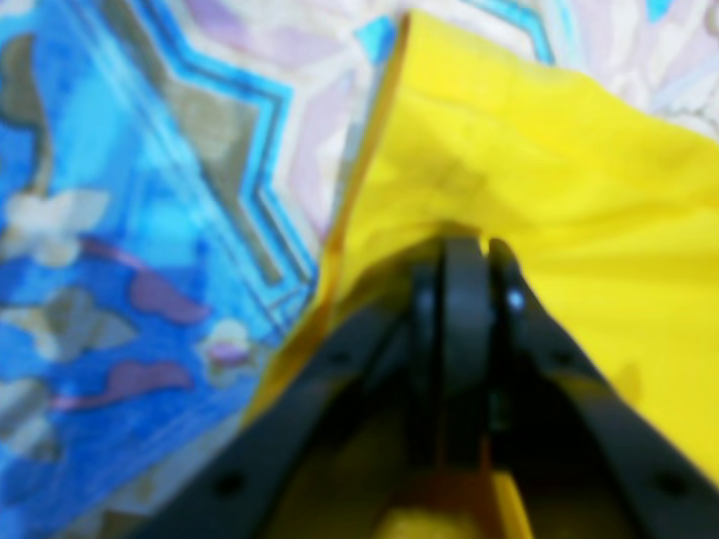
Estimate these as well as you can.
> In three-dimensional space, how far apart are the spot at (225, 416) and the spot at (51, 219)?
Around 4.4 centimetres
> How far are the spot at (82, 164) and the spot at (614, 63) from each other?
Around 10.8 centimetres
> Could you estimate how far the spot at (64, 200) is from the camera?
Around 10.2 centimetres
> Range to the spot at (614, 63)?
Around 11.9 centimetres
